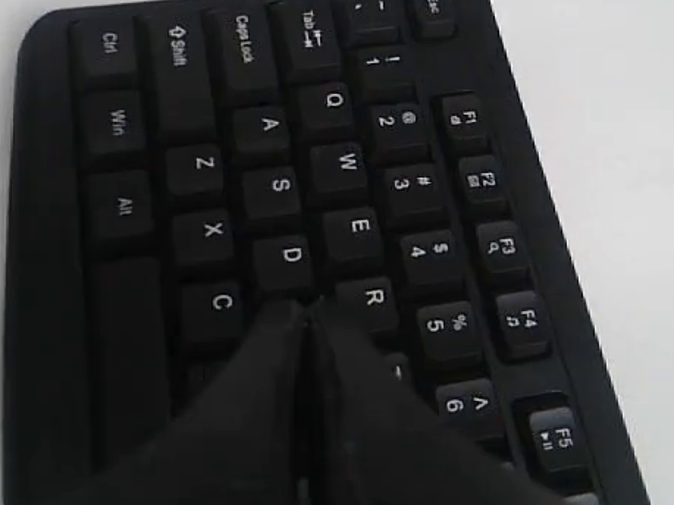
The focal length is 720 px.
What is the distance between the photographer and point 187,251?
0.181m

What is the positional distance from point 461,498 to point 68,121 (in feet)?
0.533

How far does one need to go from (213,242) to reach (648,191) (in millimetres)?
138

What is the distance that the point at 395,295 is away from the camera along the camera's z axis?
0.621 ft

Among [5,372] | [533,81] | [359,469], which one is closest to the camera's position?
[359,469]

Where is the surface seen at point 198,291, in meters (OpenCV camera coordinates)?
(-0.034, 0.010, 0.178)

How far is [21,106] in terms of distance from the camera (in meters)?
0.194

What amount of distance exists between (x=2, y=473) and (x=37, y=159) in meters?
0.079

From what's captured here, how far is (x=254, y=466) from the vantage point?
69 millimetres

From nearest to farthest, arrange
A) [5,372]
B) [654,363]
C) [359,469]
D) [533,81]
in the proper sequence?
[359,469], [5,372], [654,363], [533,81]

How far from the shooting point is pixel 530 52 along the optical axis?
0.786ft

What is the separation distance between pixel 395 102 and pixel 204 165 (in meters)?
0.058

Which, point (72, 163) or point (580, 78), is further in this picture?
point (580, 78)

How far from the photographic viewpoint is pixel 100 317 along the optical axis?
17.5cm

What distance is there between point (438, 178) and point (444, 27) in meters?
0.050

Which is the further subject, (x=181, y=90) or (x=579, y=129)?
(x=579, y=129)

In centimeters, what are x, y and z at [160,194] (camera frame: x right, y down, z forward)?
(-4.6, -1.5, 18.6)

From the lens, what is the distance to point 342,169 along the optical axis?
19.4 cm

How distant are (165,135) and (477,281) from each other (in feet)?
0.299

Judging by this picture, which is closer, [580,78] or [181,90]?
[181,90]

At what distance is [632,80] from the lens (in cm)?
24.3

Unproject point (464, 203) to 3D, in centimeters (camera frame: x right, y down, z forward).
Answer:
(3.4, -1.3, 19.7)

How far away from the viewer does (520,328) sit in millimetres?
187
